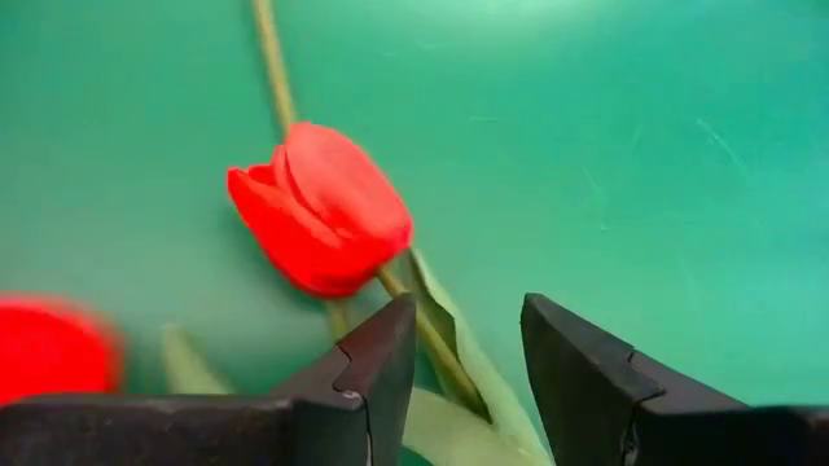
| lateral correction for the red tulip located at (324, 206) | left |
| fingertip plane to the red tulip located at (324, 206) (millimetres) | 12 |
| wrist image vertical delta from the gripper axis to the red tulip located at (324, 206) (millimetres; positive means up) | 25 |
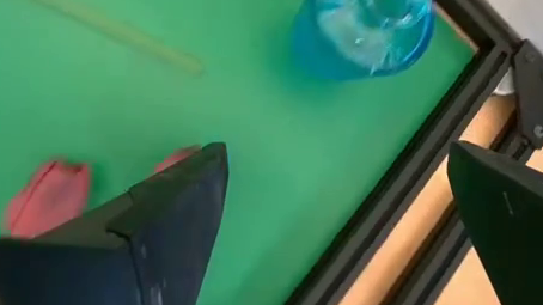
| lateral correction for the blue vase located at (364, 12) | right |
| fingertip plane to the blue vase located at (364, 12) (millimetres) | 107 |
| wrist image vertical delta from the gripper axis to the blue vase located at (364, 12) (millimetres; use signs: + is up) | 26 |
